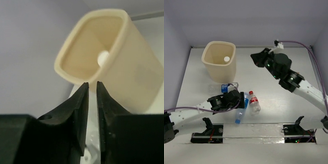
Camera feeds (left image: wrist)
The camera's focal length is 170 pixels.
Q: How much approach distance remains between the fingertips and the bin near (131,76)? (in inches)
A: about 5.8 inches
Q: Could you tell me how far to the left or right the bin near (131,76) is from the fingers? (in inches)
A: right: 3.3 inches
